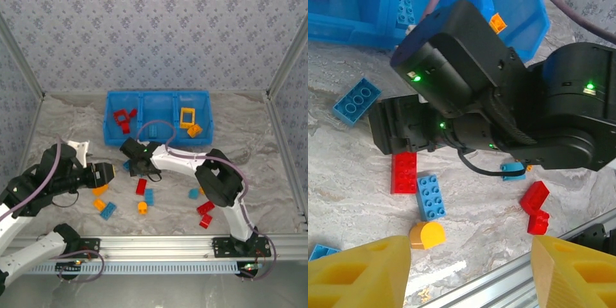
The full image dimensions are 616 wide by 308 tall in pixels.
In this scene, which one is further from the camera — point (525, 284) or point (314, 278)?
point (525, 284)

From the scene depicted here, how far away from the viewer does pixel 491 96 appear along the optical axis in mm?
173

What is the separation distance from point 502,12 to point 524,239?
481mm

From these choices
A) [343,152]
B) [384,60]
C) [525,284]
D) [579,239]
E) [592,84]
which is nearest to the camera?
[592,84]

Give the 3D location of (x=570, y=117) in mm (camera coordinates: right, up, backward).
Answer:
(66, 23, -152)

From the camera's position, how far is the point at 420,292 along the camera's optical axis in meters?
0.35

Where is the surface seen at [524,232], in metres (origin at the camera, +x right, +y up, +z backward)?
(0.117, -0.148, -0.470)

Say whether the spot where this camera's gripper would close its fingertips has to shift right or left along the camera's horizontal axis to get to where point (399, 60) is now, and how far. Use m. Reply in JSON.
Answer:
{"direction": "left", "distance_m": 0.046}

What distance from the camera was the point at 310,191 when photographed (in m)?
0.31

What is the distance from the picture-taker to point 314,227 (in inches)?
11.84

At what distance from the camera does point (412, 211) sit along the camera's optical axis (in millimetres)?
369

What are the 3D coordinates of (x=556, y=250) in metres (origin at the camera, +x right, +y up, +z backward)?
(0.028, -0.029, -0.074)

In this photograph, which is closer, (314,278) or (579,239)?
(314,278)

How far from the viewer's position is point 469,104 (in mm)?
188

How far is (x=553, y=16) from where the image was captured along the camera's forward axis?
0.70 m

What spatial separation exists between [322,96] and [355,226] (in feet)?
0.58

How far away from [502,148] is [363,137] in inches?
8.87

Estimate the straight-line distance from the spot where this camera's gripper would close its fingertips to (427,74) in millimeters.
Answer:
121

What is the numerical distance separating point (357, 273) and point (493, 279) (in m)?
0.39

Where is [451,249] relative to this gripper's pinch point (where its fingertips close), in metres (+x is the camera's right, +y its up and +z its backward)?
(-0.018, -0.112, -0.295)

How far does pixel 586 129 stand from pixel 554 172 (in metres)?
0.42

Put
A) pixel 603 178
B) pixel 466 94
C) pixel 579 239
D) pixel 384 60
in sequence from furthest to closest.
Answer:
pixel 603 178, pixel 579 239, pixel 384 60, pixel 466 94

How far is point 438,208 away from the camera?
1.215ft

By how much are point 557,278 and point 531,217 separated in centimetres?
43.8

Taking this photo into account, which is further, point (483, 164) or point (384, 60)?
point (483, 164)

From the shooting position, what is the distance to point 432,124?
0.870 ft

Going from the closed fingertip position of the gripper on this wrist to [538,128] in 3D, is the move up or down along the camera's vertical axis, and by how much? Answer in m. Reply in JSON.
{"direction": "up", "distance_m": 0.052}
